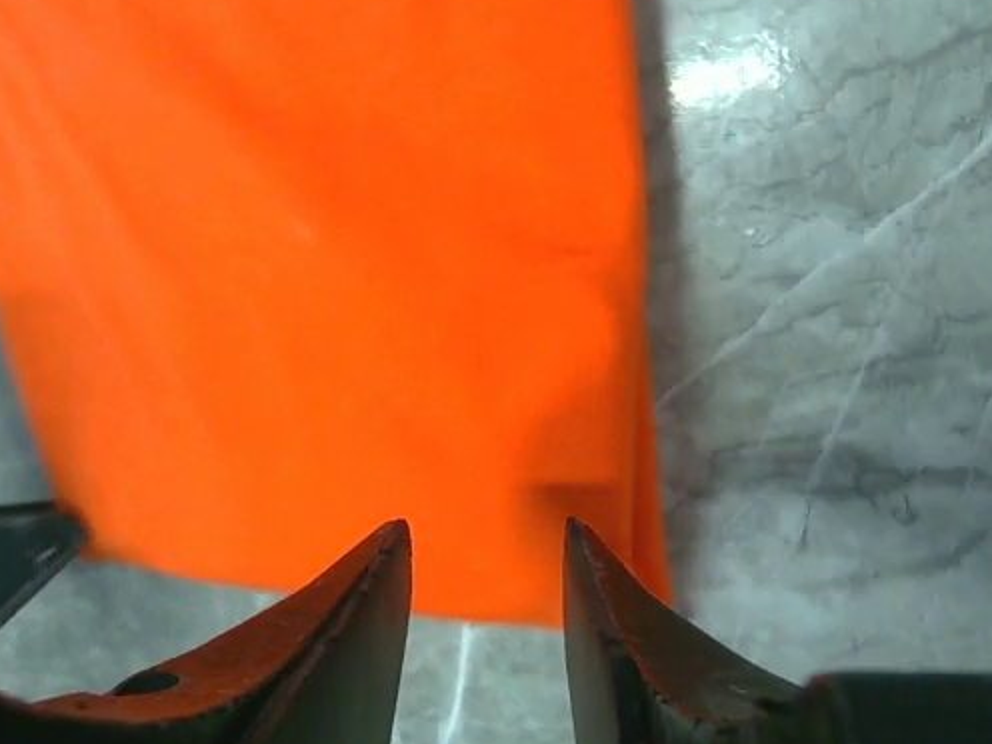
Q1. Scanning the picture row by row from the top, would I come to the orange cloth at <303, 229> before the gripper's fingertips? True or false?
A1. True

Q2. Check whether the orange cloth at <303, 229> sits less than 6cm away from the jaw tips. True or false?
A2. False

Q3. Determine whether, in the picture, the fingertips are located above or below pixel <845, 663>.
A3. Above

